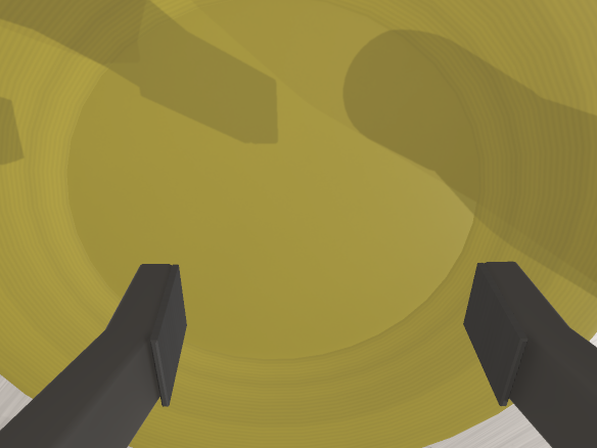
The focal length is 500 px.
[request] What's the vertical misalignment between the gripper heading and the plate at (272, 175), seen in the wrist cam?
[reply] I'd say 0.007 m up.
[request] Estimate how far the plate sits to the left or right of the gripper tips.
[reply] Close to 0.013 m left.
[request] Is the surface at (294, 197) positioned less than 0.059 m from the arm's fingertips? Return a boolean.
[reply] True
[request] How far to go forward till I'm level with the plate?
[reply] Still 0.045 m.
